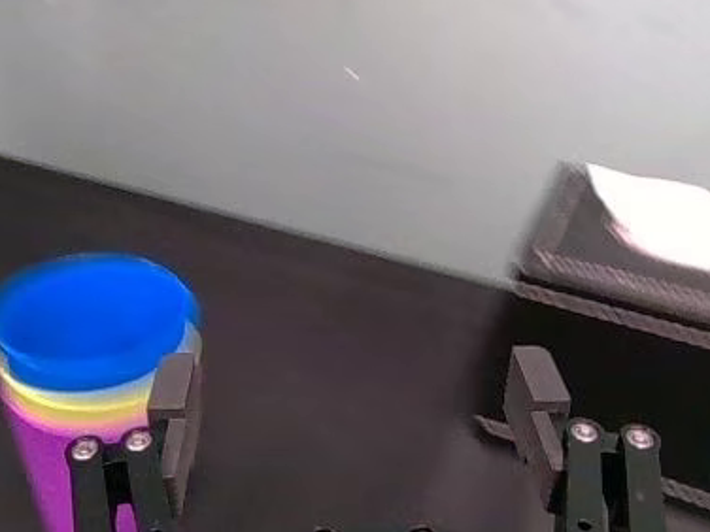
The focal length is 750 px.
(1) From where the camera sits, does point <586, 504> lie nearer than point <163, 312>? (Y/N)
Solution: Y.
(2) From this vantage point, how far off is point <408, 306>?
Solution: About 17.7 inches.
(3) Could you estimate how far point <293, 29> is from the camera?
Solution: About 29.0 inches.
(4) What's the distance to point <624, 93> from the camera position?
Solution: About 25.3 inches.
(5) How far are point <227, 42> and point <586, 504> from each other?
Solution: About 27.8 inches.
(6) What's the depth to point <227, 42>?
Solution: About 30.4 inches.
